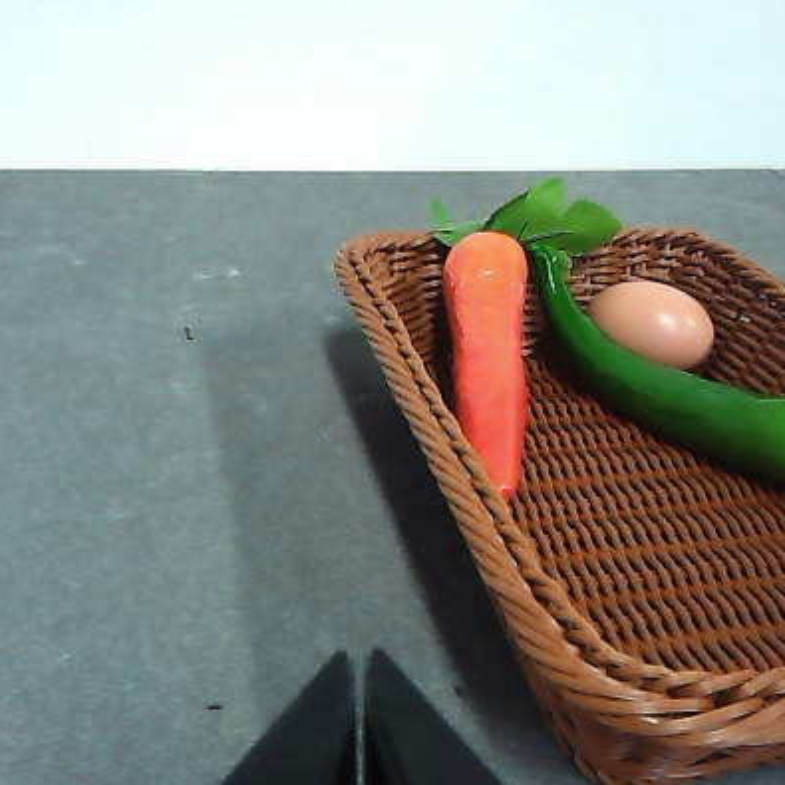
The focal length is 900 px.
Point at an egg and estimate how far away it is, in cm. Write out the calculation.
Position in the image: (652, 318)
Edges: (600, 293), (711, 348)
Span in the image = sqrt((711 - 600)^2 + (348 - 293)^2) = 124 px
Actual span ≈ 5.7 cm
Distance = focal length * actual span / span in the image = 900 * 5.7 / 124 = 41.4 cm
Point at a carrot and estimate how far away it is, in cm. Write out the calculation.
Position in the image: (485, 269)
Edges: (454, 364), (523, 364)
Span in the image = 523 - 454 = 69 px
Actual span ≈ 2.8 cm
Distance = focal length * actual span / span in the image = 900 * 2.8 / 69 = 36.5 cm
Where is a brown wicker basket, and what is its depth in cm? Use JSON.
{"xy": [710, 621], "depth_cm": 29.6}
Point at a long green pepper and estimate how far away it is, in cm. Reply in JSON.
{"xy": [780, 438], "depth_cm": 33.8}
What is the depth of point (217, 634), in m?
0.294
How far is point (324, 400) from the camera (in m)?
0.426
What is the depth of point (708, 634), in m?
0.291
